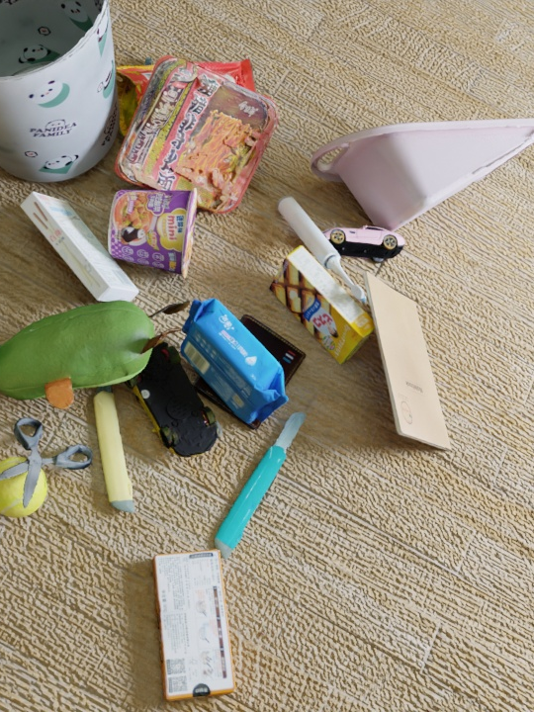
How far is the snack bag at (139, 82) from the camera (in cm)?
122.6
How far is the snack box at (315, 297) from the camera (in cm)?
113.7
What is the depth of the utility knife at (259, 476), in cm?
107.1
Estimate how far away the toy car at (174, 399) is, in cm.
107.1
